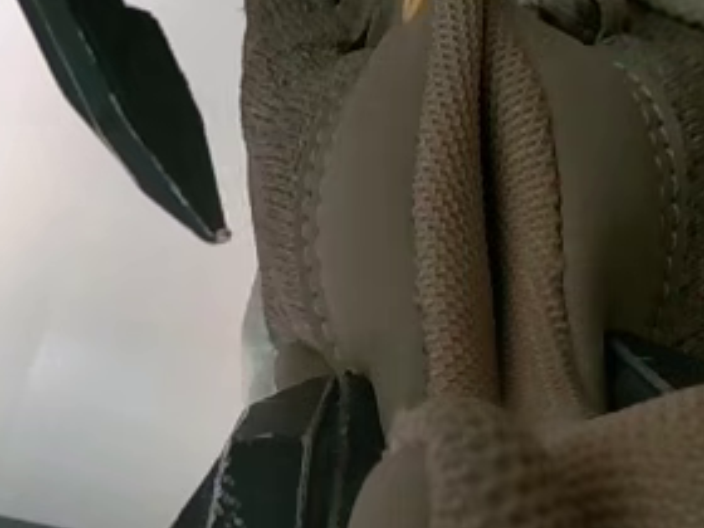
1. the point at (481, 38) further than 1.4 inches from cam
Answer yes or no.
Yes.
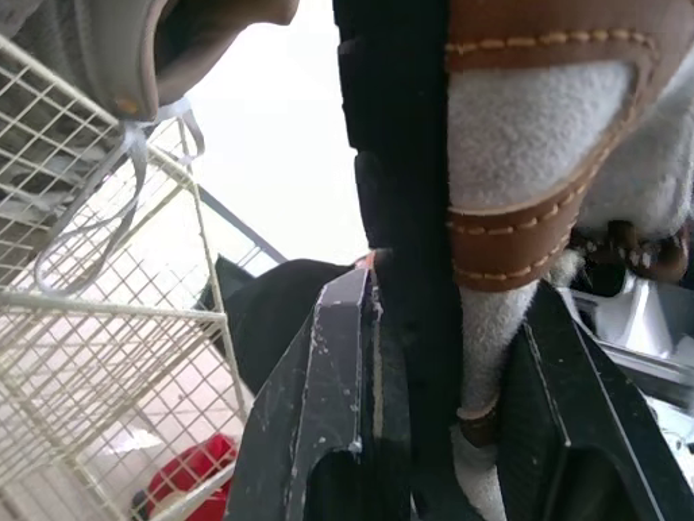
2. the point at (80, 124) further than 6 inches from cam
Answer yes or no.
Yes.
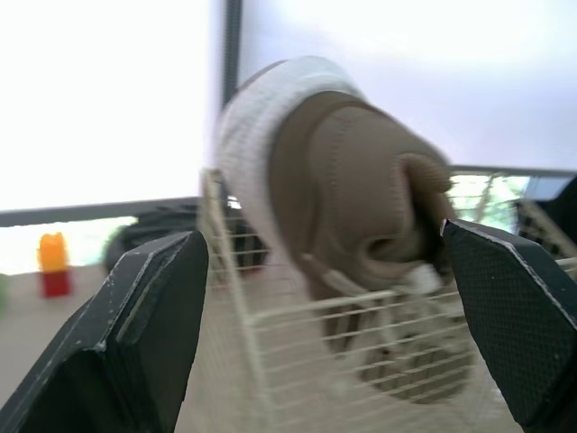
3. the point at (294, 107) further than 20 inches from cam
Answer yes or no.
No.
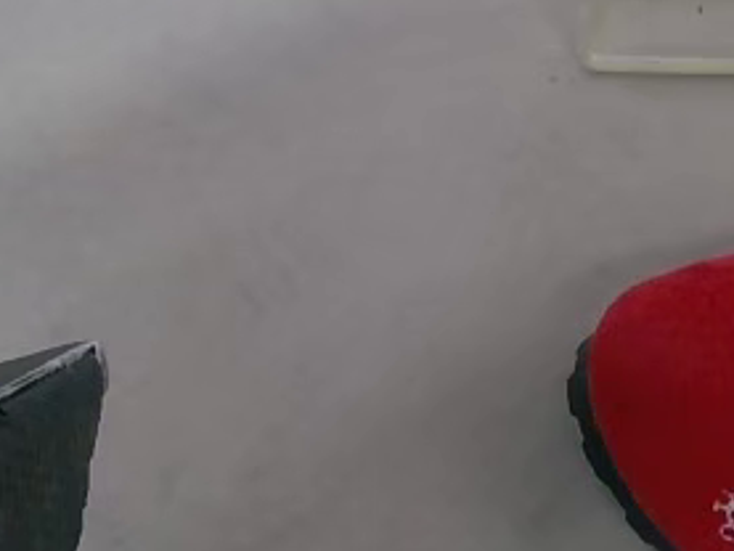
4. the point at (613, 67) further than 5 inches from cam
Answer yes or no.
Yes.
